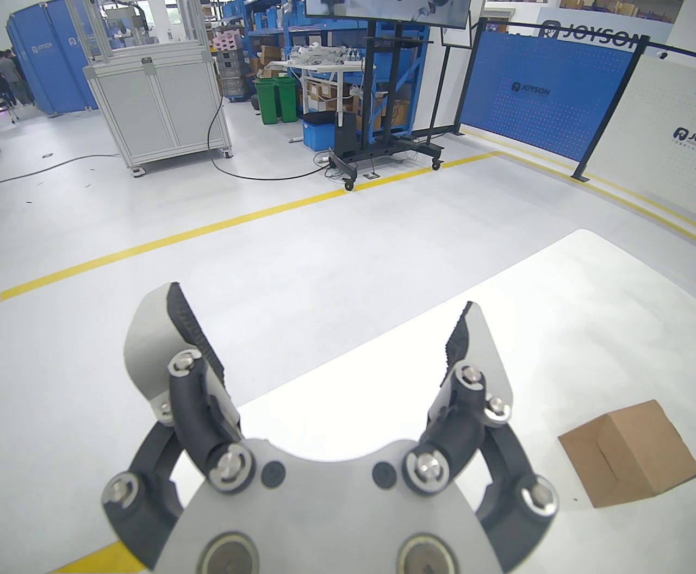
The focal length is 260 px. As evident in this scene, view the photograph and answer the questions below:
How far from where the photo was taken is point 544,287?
0.482 metres

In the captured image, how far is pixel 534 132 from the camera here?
2602 mm

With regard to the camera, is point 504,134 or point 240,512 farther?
point 504,134

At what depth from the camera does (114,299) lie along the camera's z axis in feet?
4.097

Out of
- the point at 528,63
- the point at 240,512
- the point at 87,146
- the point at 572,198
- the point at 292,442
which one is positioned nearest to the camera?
the point at 240,512

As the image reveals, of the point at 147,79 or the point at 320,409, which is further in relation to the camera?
the point at 147,79

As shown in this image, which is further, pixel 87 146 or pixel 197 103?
pixel 87 146

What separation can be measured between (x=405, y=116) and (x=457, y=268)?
7.390 feet

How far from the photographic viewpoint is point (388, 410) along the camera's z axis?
31.6 centimetres

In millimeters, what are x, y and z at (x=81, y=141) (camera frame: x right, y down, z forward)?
(-3126, -1872, 2973)

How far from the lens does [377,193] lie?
207.4 centimetres

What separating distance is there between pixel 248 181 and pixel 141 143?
967mm

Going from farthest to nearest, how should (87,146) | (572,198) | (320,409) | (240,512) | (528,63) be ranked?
(87,146) → (528,63) → (572,198) → (320,409) → (240,512)

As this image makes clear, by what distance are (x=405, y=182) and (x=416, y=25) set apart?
1.185 m

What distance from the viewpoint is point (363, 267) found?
4.730 ft

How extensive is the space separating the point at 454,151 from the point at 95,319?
3435 mm

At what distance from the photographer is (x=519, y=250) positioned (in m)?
1.578

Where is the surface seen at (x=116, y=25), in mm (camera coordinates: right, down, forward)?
(-2306, -2850, 2406)

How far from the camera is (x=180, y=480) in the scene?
25.0 cm

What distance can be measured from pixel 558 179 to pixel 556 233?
1.166 m

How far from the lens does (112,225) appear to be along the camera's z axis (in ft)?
5.612

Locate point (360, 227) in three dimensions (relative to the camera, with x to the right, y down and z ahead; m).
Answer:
(0.188, -0.428, 1.733)

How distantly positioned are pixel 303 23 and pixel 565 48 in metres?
2.753
